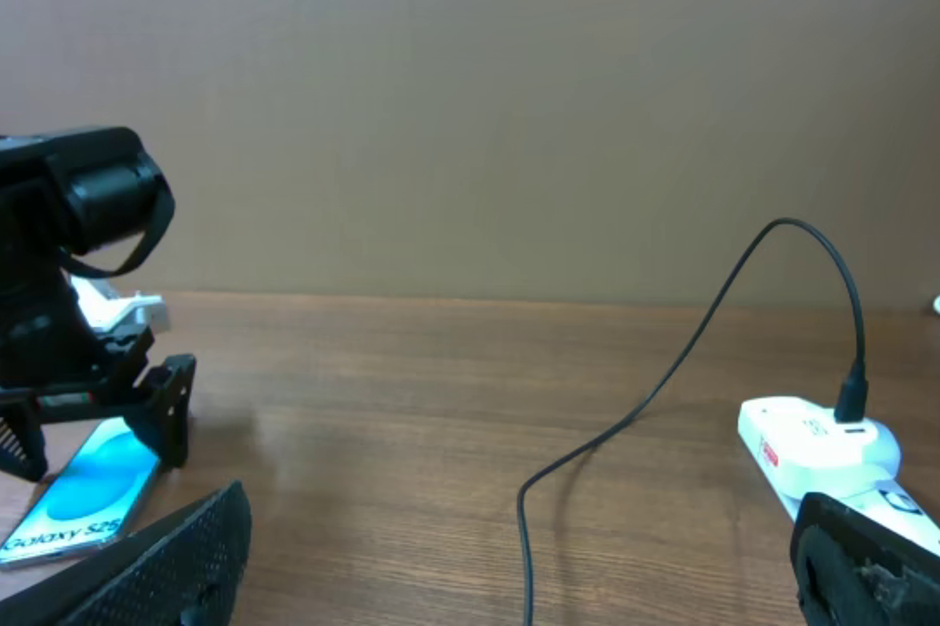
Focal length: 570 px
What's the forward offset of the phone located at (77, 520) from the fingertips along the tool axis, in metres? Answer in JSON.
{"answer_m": 0.187}
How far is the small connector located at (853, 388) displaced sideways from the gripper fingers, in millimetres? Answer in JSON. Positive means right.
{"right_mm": 196}
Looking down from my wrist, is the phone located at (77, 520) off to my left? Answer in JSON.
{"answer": true}
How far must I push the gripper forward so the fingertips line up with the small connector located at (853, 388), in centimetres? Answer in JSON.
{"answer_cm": 21.4}
